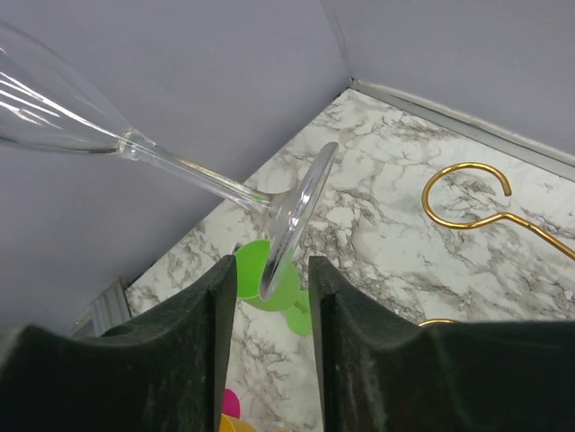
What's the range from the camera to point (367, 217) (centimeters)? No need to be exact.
61 cm.
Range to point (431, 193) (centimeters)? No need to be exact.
58 cm.
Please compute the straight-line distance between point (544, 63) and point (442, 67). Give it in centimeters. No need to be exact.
18 cm.
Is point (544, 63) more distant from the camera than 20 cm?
Yes.
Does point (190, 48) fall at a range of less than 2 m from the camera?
Yes.
